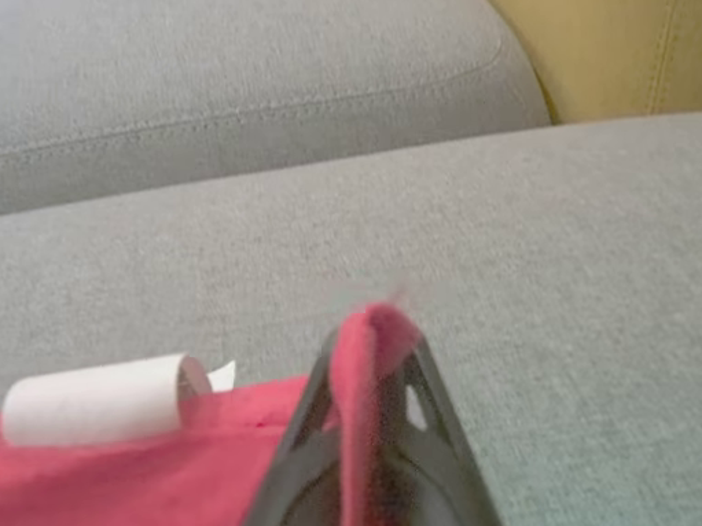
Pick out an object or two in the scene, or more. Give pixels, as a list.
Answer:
- small rolled white tag (106, 398)

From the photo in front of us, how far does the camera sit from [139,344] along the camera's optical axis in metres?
0.193

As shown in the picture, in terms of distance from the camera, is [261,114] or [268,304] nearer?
[268,304]

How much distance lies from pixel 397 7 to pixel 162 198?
26.7 cm

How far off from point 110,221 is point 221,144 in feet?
0.531

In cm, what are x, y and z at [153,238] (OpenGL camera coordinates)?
(-7.0, 0.9, -24.3)

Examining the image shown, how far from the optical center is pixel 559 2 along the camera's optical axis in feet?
1.448

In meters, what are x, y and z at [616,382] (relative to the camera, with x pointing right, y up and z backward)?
(0.067, -0.030, -0.167)

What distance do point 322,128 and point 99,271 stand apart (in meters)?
0.215

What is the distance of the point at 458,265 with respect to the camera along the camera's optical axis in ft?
0.693

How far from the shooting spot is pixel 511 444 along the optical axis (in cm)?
15.5

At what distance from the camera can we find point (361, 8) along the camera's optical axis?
46.3cm

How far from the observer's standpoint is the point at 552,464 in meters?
0.149

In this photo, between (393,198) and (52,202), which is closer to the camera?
(393,198)

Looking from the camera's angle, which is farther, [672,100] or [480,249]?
[672,100]

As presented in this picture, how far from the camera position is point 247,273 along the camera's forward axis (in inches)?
8.55

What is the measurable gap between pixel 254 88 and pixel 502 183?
0.698ft

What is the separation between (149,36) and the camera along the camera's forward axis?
0.450m
